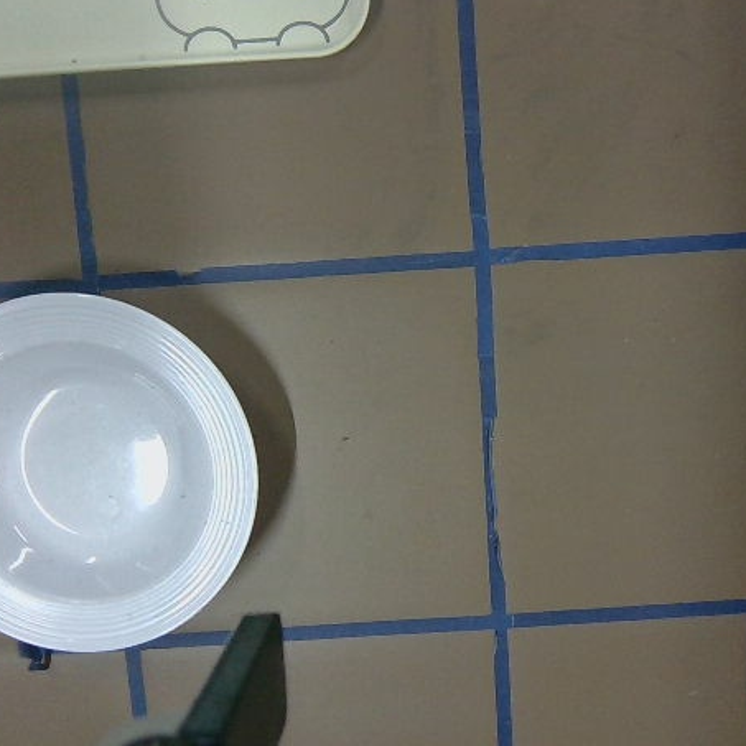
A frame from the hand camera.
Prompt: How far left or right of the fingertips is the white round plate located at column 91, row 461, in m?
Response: 0.247 meters to the left to line up with the white round plate located at column 91, row 461.

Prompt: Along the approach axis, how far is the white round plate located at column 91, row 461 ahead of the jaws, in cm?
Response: Looks like 32.9 centimeters.

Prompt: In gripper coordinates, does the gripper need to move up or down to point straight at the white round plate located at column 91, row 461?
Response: In gripper coordinates, the vertical direction toward the white round plate located at column 91, row 461 is down.

